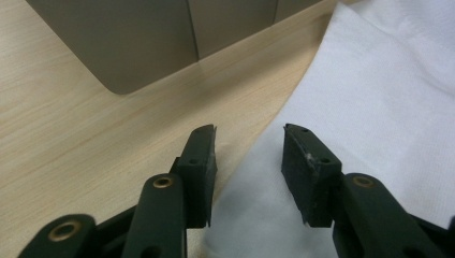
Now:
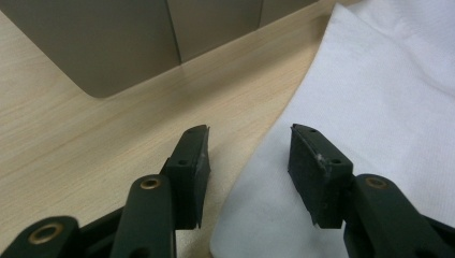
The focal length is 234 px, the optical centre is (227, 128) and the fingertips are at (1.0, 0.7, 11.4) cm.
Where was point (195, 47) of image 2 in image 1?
[213, 44]
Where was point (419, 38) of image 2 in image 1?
[424, 37]
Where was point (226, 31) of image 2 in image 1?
[243, 28]
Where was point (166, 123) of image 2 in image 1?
[186, 117]
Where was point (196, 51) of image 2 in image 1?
[214, 47]
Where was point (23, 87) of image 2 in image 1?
[49, 86]
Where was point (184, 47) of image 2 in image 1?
[201, 44]
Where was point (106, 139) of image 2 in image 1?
[129, 133]
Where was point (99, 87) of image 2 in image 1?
[121, 84]
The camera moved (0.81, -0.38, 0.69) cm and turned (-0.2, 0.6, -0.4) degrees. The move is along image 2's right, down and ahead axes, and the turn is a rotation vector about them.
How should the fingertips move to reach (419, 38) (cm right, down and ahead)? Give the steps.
In image 1: (424, 37)
Lens distortion: small
With the camera's turn undone = (424, 37) rotated by (0.2, -0.6, 0.4) degrees = (421, 38)
Shift in x = 421 - 419 = 2 px, too small to triangulate
Depth: about 15.7 cm
Right of the camera = (x - centre x) * depth / focal length = (419 - 227) * 15.7 / 234 = 12.9 cm
Down from the camera = (y - centre y) * depth / focal length = (38 - 128) * 15.7 / 234 = -6.0 cm
From the fingertips = (right, down, depth) - fingertips = (12.9, -6.0, 15.7) - (1.0, 0.7, 11.4) = (11.9, -6.7, 4.3) cm
Is that point where the fingertips would close? no
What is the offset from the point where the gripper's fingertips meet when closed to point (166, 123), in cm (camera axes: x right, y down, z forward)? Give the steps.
In image 1: (186, 117)
Lens distortion: small
With the camera's turn undone = (186, 117) rotated by (0.2, -0.6, 0.4) degrees = (184, 116)
Shift in x = 184 - 166 = 18 px
Pixels from centre = 184 - 227 = -43 px
Depth = (focal length * move right - pixels from centre * move ahead) / shift = (234 * 0.81 - (-43) * 0.69) / 18 = (189.54 - (-29.67)) / 18 = 219.21 / 18 = 12.2 cm
Right of the camera = (x - centre x) * depth / focal length = (166 - 227) * 12.2 / 234 = -3.2 cm
Down from the camera = (y - centre y) * depth / focal length = (123 - 128) * 12.2 / 234 = -0.3 cm
From the fingertips = (right, down, depth) - fingertips = (-3.2, -0.3, 12.2) - (1.0, 0.7, 11.4) = (-4.2, -1.0, 0.8) cm
Is that point where the fingertips would close? maybe
